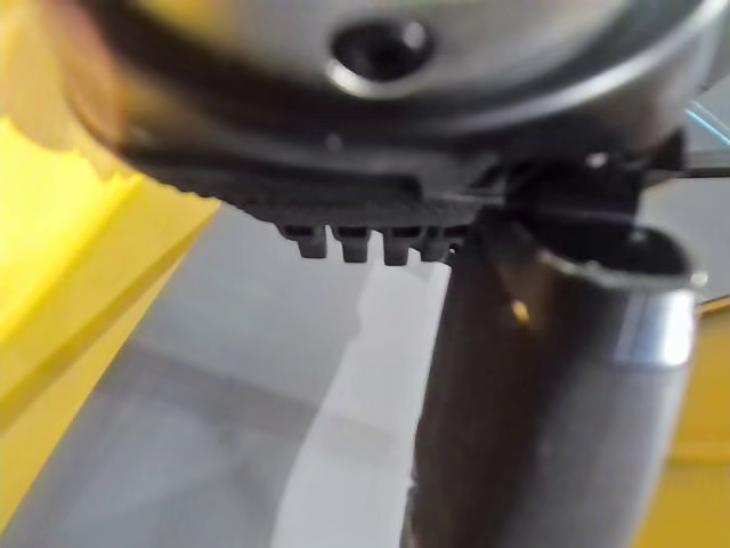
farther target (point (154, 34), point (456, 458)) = Point (456, 458)
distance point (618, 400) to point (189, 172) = 73 mm
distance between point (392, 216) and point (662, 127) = 46 mm
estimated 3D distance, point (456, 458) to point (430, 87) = 61 mm
